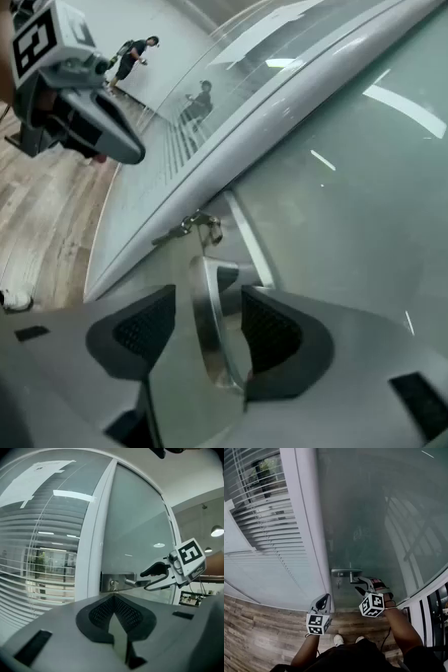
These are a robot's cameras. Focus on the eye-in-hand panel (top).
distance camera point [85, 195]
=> ~0.979 m
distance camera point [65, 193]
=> ~0.835 m
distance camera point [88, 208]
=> ~0.983 m
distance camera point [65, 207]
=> ~0.818 m
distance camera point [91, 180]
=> ~1.054 m
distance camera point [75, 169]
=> ~0.937 m
